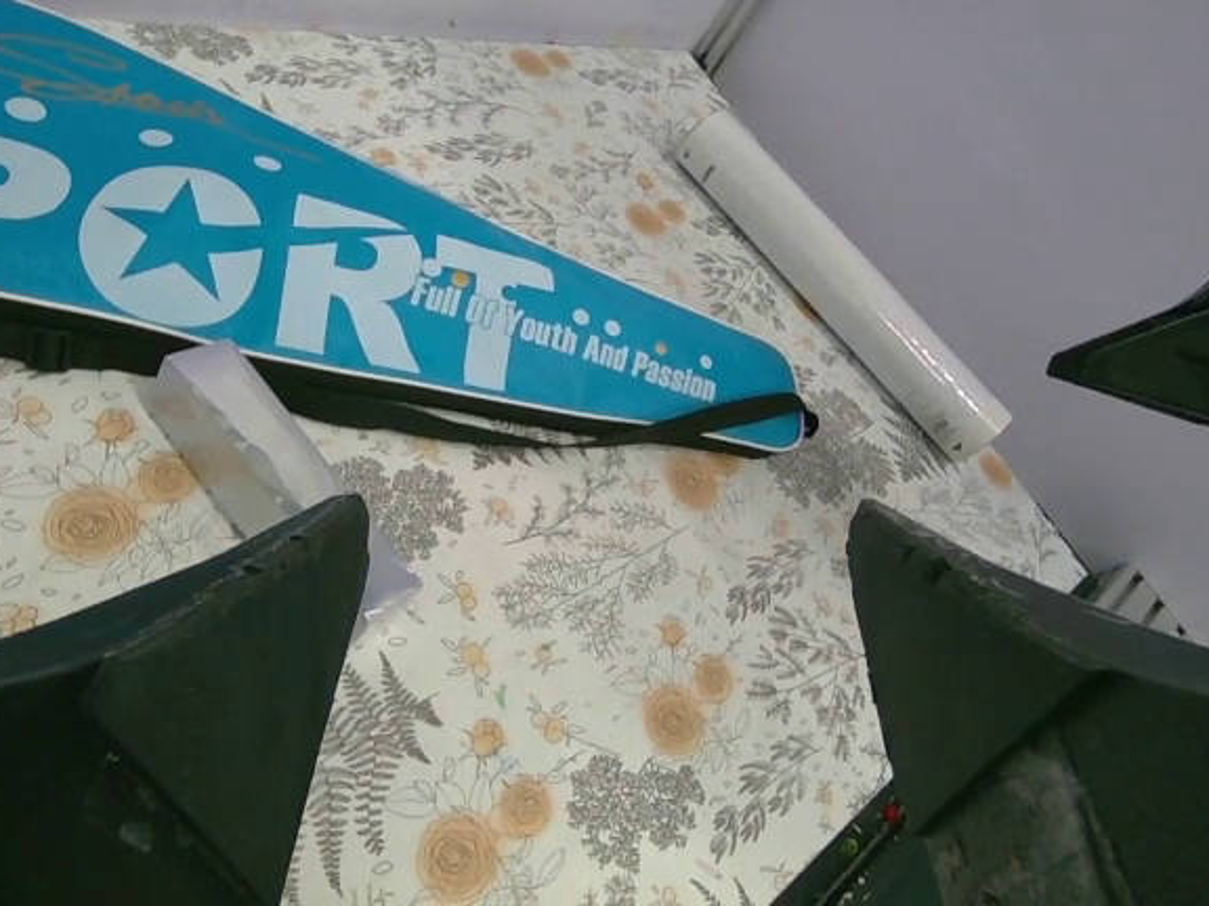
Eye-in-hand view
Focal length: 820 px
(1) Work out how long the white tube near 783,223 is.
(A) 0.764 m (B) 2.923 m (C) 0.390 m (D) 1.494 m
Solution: (C) 0.390 m
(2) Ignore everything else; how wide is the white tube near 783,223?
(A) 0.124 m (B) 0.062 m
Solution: (B) 0.062 m
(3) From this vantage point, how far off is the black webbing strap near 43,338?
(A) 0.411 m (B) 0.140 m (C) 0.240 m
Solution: (A) 0.411 m
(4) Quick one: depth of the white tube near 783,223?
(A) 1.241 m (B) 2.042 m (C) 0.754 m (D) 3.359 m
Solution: (C) 0.754 m
